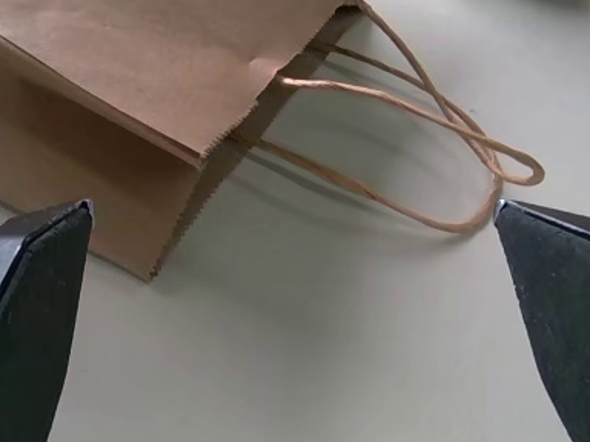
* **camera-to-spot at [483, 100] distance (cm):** 28.5
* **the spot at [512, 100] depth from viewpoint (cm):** 28.9
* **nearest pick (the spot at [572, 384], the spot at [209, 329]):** spot at [572, 384]
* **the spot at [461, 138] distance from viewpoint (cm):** 26.8
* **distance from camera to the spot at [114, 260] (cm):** 19.8
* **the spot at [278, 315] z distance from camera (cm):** 20.1
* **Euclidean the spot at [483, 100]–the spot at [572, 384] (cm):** 21.9
